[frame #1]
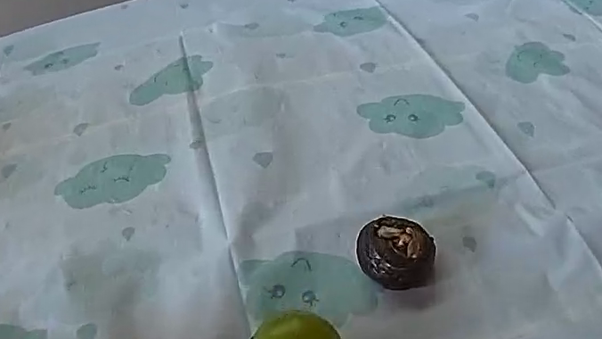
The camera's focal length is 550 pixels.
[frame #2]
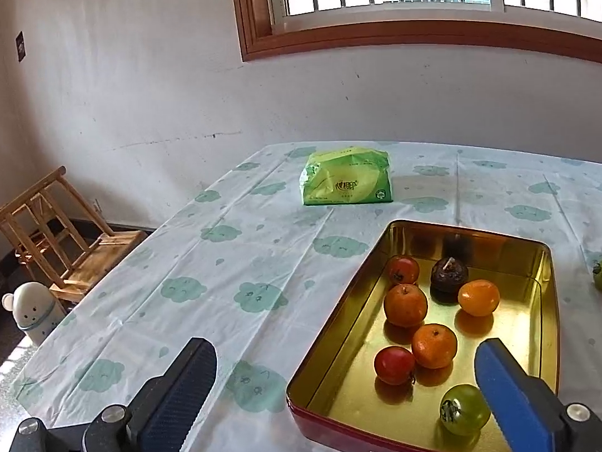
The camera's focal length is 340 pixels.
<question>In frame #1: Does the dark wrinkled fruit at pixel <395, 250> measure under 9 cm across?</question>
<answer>yes</answer>
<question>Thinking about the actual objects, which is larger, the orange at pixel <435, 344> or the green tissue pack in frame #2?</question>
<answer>the green tissue pack</answer>
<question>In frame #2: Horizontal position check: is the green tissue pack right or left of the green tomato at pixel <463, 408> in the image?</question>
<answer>left</answer>
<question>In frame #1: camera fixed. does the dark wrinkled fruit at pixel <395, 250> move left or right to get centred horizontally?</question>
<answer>left</answer>
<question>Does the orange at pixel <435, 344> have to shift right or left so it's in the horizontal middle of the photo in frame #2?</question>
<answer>left</answer>
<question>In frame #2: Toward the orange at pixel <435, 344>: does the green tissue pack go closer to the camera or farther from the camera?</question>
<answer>closer</answer>
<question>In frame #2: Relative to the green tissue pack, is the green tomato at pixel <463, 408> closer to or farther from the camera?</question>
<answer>closer</answer>
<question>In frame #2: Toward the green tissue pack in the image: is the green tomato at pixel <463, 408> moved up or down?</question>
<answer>up</answer>
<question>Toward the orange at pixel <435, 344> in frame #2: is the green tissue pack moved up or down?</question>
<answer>down</answer>
